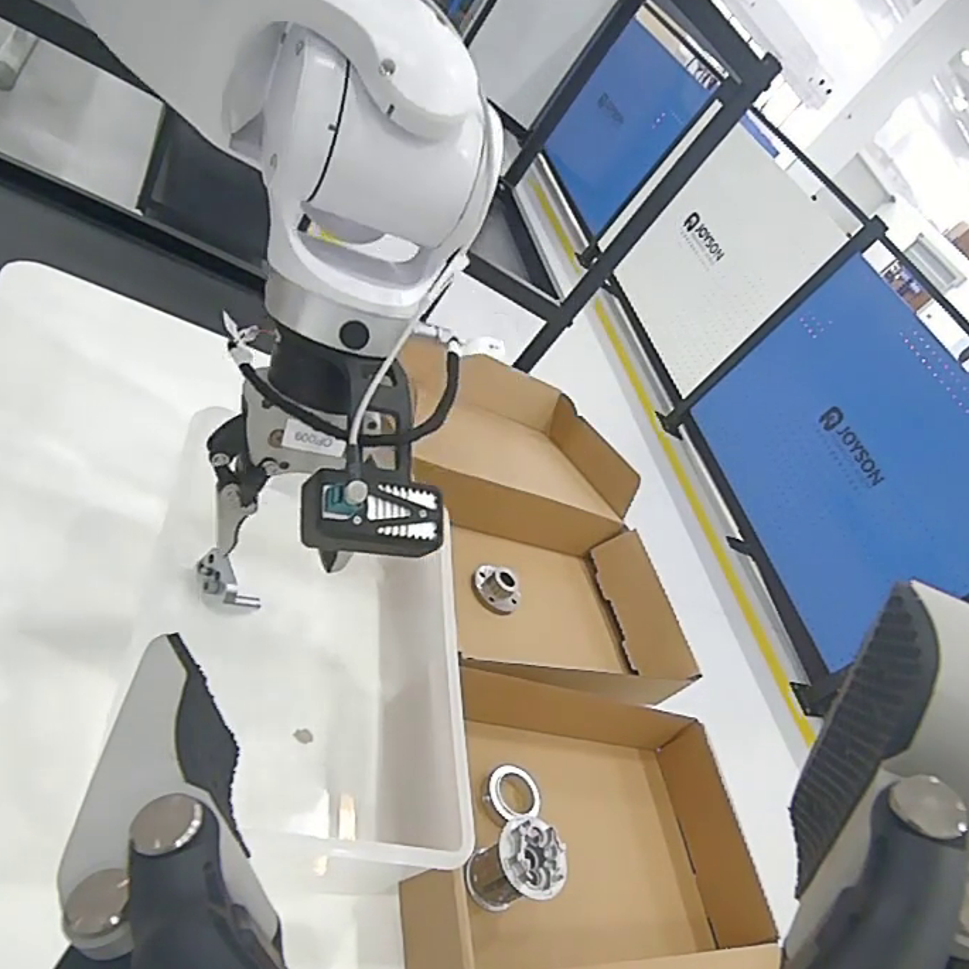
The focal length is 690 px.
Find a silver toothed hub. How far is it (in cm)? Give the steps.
Pixel: (524, 862)
Edges: (506, 826), (523, 897)
Size in pixels = sqrt((523 - 506)^2 + (897 - 826)^2) = 73 px
Real size ≈ 4.7 cm
Depth = focal length * real size / size in pixels = 690 * 4.7 / 73 = 44.4 cm
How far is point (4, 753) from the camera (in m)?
0.343
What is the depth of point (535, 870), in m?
0.459
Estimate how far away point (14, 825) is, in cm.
32.8
